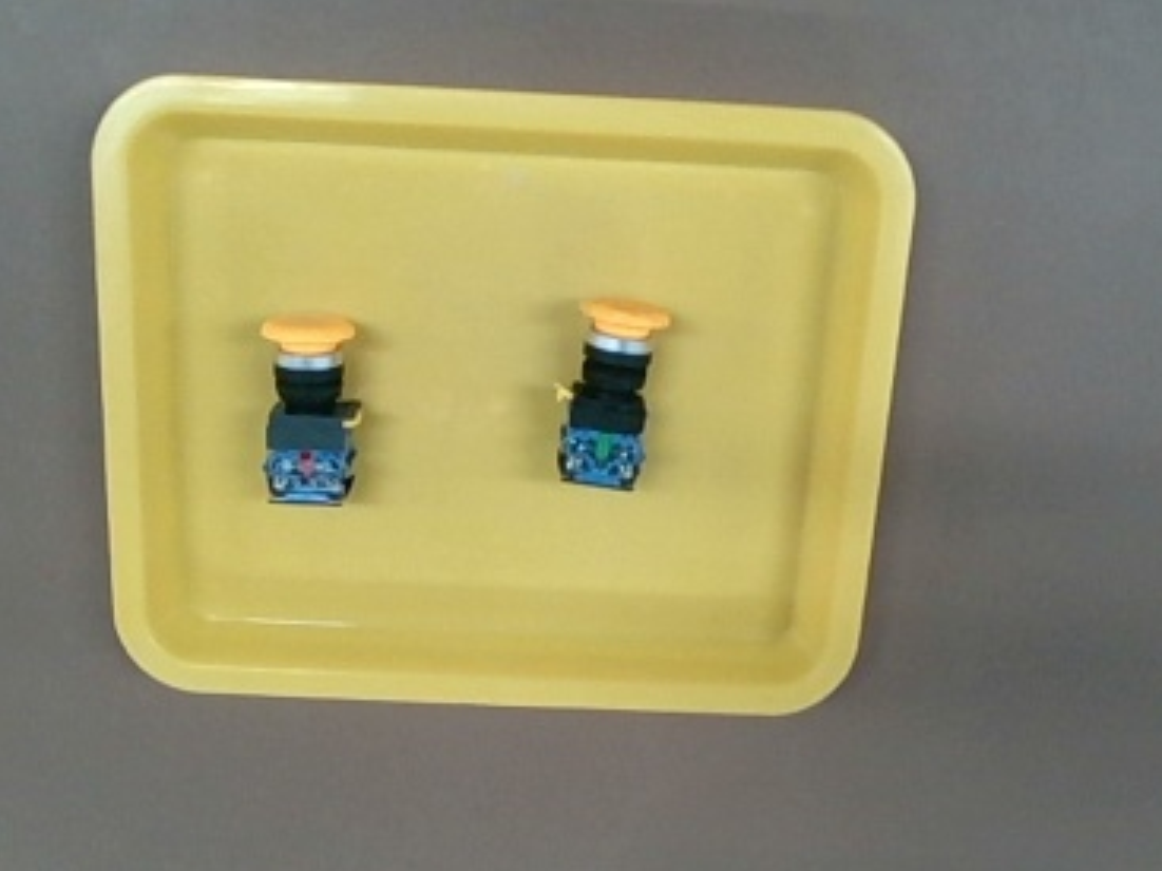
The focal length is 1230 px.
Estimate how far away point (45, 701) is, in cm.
58.3
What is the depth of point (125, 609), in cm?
54.8
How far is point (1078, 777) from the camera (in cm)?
60.1
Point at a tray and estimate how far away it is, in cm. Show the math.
Pixel: (451, 220)
Endpoints: (105, 380), (886, 415)
Size in the image = √((886 − 105)² + (415 − 380)²) = 782 px
Real size ≈ 33.5 cm
Distance = focal length × real size ÷ size in the image = 1230 × 33.5 ÷ 782 = 52.7 cm
